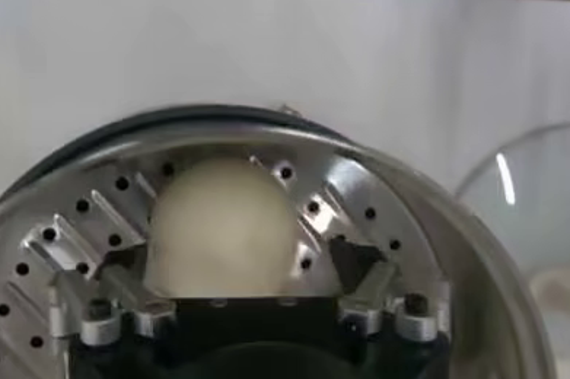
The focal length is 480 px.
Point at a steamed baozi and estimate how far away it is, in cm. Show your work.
Pixel: (219, 228)
Edges: (150, 227), (298, 227)
Size in pixels = 298 - 150 = 148 px
Actual size: about 7.1 cm
Distance from the camera = focal length * actual size / size in pixels = 480 * 7.1 / 148 = 23.0 cm
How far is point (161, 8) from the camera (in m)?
0.38
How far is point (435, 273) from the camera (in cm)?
27.7
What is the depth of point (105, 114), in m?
0.38
